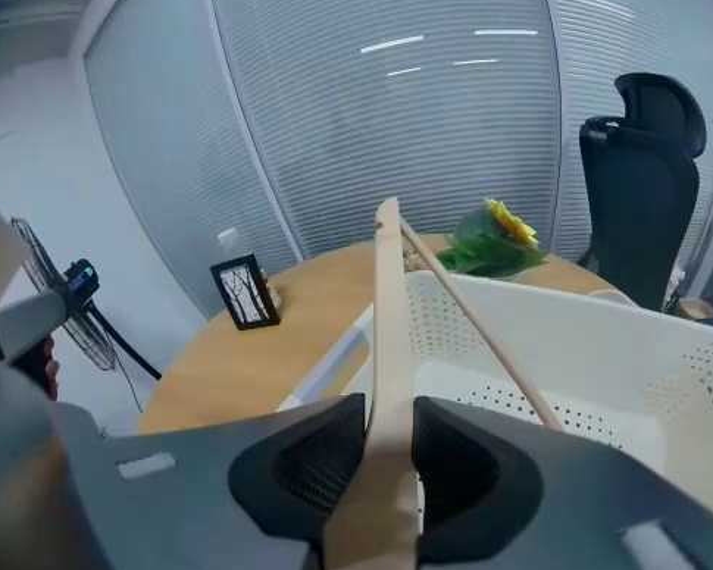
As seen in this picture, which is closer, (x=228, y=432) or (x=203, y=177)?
(x=228, y=432)

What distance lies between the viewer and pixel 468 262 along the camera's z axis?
23.7cm

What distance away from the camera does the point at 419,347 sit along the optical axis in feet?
0.841

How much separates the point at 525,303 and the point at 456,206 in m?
0.664

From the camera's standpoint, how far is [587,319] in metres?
0.121

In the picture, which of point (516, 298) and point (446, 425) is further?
point (516, 298)

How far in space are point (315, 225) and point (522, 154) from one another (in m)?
0.809

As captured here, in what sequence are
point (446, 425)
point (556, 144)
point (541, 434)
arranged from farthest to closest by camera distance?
point (556, 144) > point (446, 425) > point (541, 434)

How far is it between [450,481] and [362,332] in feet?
0.412

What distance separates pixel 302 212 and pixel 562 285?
889mm

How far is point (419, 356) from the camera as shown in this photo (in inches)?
10.34

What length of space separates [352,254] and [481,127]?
56.7 centimetres

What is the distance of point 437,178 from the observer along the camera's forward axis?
0.676 m

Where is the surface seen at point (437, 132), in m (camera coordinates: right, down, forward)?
(0.237, -0.480, 0.588)

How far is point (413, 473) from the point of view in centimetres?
9.0

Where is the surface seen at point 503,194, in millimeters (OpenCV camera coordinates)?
(495, -320, 634)

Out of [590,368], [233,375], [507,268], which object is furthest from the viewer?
[233,375]

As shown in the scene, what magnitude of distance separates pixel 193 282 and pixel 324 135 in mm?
1295

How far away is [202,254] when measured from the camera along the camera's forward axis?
118.3 cm

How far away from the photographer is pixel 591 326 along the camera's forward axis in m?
0.120

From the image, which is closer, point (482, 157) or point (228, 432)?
point (228, 432)

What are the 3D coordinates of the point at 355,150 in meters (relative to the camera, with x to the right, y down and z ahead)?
(-0.016, -0.455, 0.696)

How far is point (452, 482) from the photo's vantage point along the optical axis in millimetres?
64
